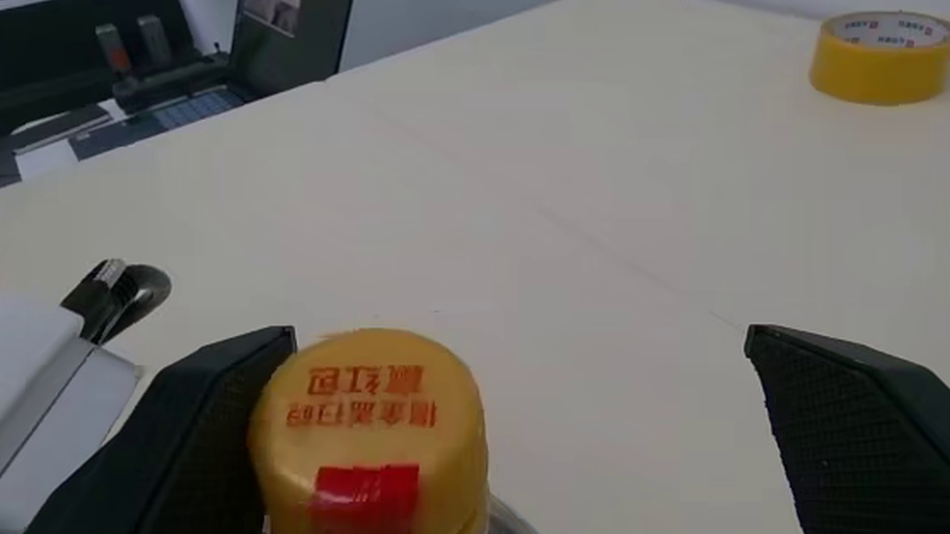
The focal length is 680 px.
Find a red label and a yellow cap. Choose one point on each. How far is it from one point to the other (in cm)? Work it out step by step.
Red label: at (362, 505), depth ≈ 7.1 cm
Yellow cap: at (369, 452), depth ≈ 7.5 cm
Difference across the image ≈ 0.5 cm
Depth difference = 7.5 - 7.1 = 0.4 cm
Distance = √(difference across the image² + depth difference²) = √(0.5² + 0.4²) = 0.6 cm
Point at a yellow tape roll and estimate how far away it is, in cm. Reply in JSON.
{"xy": [874, 57], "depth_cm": 45.9}
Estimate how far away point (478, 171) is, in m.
0.449
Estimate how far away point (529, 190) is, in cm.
42.4
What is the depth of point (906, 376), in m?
0.075
